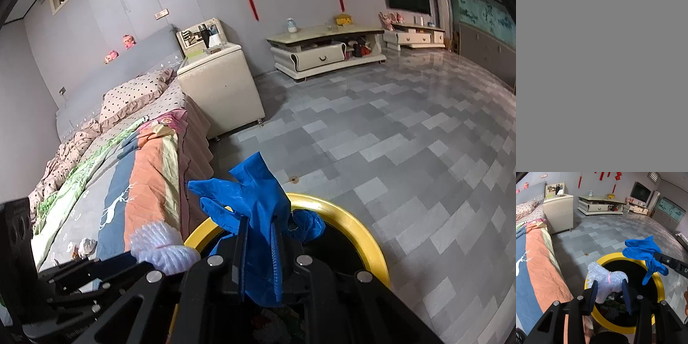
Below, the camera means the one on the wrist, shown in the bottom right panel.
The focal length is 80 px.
camera distance: the spot at (610, 303) less than the yellow-rimmed trash bin seen at (660, 282)? Write 1 for yes and 0 for no.
Answer: 0
what is distance of the spot at (545, 285) to the camera
Answer: It's about 20 cm away.
Measure the yellow-rimmed trash bin seen at (660, 282) to the spot at (656, 206), straight line.
Answer: 527 cm or so.
camera to the spot at (656, 206) distance pls
Answer: Roughly 326 cm from the viewpoint.
Calculate the distance from the spot at (545, 285) to the spot at (587, 237).
Answer: approx 111 cm
What's the z-distance of the spot at (676, 245) from the camera?
Answer: 208 cm or so.
